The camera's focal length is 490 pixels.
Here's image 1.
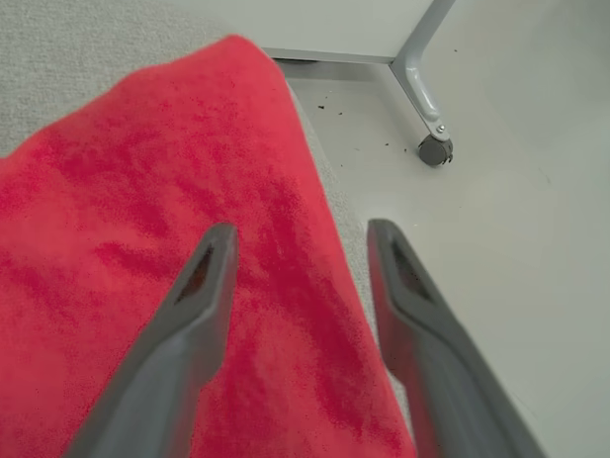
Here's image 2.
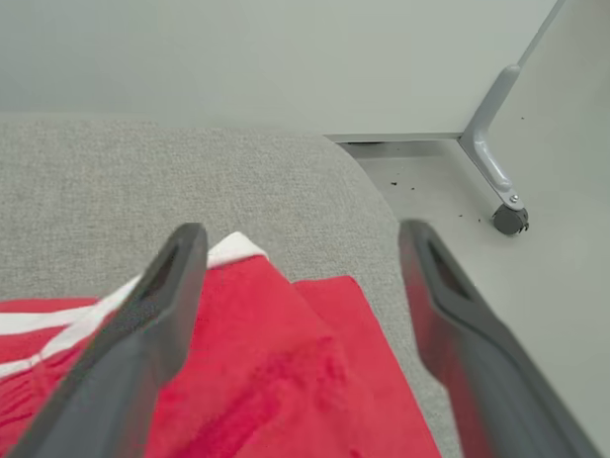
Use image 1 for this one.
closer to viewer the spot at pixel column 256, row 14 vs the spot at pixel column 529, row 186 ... The spot at pixel column 256, row 14
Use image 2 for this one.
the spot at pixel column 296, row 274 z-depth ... 0.276 metres
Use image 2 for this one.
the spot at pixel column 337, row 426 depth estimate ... 0.195 metres
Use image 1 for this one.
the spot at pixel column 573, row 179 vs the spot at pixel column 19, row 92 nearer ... The spot at pixel column 19, row 92
